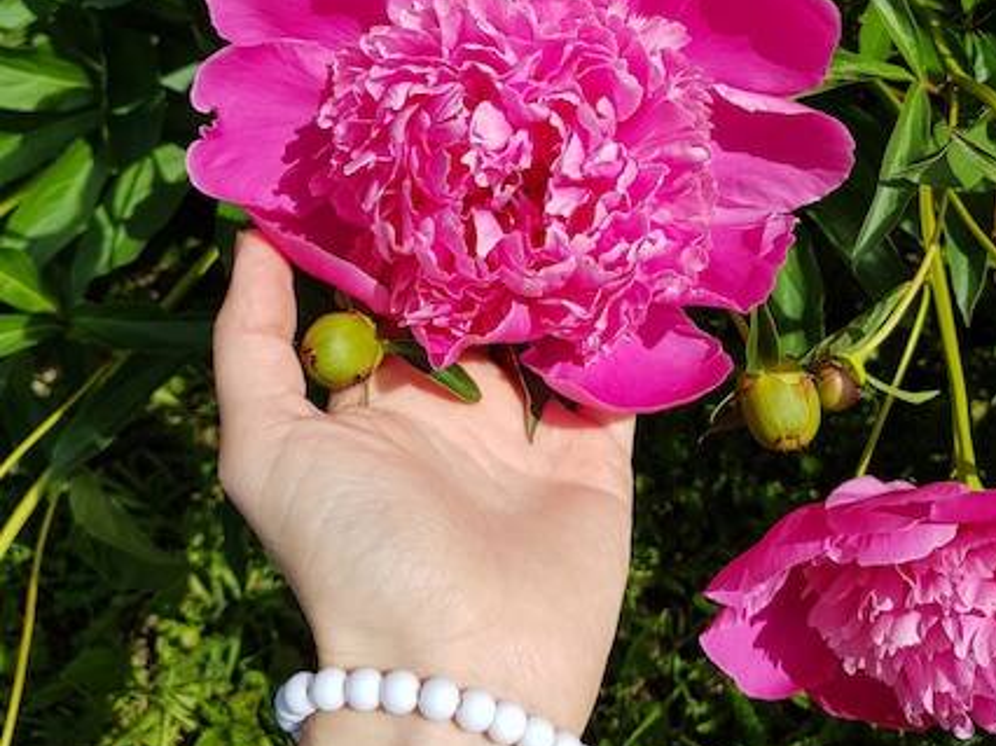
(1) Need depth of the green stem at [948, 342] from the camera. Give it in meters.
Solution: 0.514 meters or so.
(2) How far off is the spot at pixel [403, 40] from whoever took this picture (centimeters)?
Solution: It's 44.5 centimeters away.
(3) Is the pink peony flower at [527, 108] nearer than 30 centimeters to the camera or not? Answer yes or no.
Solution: No
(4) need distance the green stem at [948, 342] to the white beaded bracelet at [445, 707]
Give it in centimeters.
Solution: roughly 14.1 centimeters
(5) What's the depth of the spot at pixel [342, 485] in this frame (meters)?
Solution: 0.486 meters from the camera.
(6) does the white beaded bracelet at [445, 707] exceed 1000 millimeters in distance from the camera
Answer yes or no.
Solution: No
